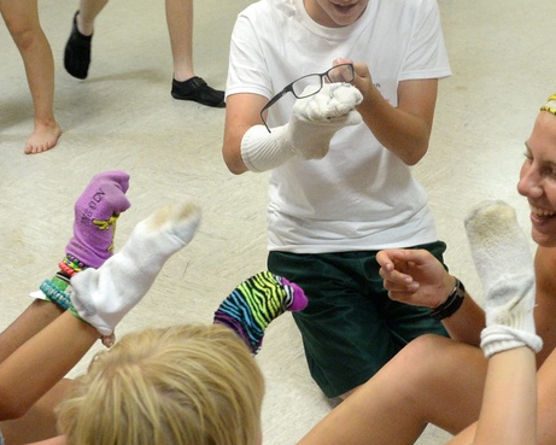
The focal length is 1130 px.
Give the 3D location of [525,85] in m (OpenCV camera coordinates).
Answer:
(0.82, -0.45, 3.92)

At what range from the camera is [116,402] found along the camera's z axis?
100 centimetres

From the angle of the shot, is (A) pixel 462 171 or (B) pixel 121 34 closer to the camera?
(A) pixel 462 171

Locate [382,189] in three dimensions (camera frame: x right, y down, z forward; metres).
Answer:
(0.20, -0.06, 2.27)

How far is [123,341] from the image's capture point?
108 cm

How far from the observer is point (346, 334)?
2.21m

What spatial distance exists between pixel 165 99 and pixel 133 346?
3067mm

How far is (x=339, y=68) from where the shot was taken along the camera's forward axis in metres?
2.00

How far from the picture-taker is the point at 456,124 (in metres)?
3.62

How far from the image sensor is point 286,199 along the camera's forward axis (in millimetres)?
2326

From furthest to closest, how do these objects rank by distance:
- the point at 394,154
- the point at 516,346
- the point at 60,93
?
the point at 60,93 → the point at 394,154 → the point at 516,346

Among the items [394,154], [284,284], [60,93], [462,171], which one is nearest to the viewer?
[284,284]

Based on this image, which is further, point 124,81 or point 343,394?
point 124,81

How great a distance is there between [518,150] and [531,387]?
7.46ft

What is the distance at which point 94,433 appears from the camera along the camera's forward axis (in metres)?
1.01

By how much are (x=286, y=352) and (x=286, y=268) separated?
0.79 feet

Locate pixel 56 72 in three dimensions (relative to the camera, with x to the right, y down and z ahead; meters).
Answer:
(-0.88, -0.59, 4.50)

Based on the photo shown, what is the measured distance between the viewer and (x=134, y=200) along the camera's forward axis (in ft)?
10.6

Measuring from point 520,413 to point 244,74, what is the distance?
1224 millimetres

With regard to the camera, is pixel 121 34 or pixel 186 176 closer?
pixel 186 176

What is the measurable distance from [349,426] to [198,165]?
6.21 feet

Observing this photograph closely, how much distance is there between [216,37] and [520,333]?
357cm

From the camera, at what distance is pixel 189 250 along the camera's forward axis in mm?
2941
